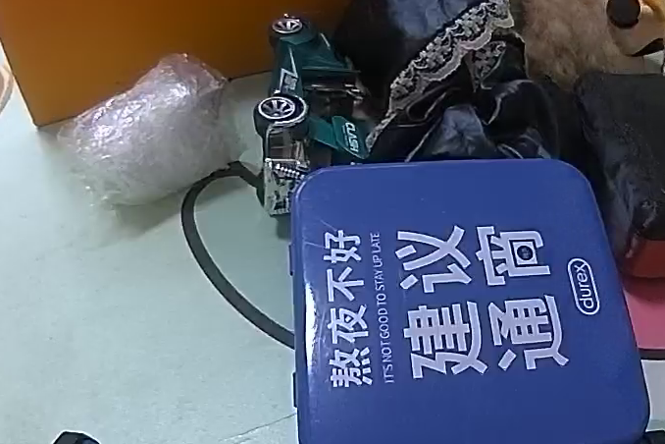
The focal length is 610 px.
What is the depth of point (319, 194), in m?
0.12
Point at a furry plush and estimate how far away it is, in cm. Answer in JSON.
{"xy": [572, 19], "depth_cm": 16.0}
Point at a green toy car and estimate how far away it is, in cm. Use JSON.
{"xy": [306, 109], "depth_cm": 15.0}
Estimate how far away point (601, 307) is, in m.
0.11
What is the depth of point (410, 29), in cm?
14.7
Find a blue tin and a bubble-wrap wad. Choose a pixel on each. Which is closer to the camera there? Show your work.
Blue tin: at (463, 324), depth ≈ 10.6 cm
Bubble-wrap wad: at (149, 128), depth ≈ 14.6 cm
Depths: 10.6 < 14.6
Answer: blue tin
